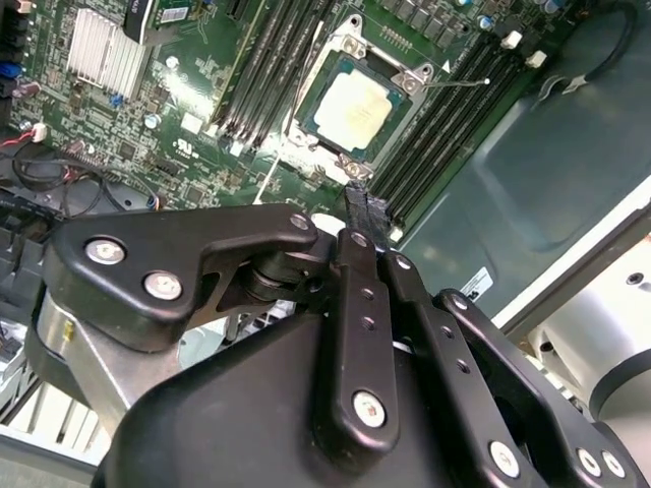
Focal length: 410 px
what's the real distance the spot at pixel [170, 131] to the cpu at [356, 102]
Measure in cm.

13.8 cm

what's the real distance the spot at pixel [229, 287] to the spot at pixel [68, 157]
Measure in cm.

27.6 cm

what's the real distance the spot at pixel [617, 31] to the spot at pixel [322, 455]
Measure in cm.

25.7 cm

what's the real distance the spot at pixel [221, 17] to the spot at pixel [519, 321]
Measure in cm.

24.6 cm

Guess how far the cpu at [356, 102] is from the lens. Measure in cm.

27.0 cm

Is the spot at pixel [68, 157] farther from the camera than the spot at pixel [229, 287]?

Yes

